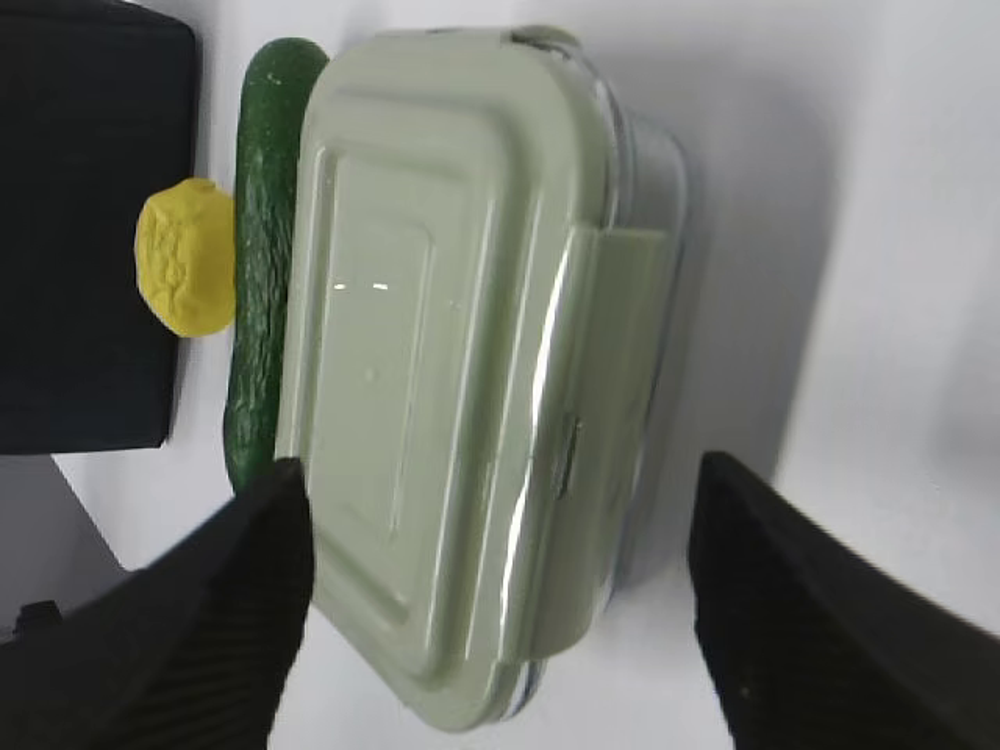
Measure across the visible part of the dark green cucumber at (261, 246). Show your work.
Real span ≈ 15.9 cm
Edges: (229, 477), (290, 39)
Apparent span = √((290 − 229)² + (477 − 39)²) = 442 px
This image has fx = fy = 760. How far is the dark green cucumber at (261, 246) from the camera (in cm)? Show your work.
Distance from the camera = focal length × real span ÷ apparent span = 760 × 15.9 ÷ 442 = 27.3 cm
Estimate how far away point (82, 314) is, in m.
0.38
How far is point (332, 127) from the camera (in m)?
0.18
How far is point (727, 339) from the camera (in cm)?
16.9
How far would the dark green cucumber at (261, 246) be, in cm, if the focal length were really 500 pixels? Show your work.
Distance from the camera = focal length × real span ÷ apparent span = 500 × 15.9 ÷ 442 = 18.0 cm
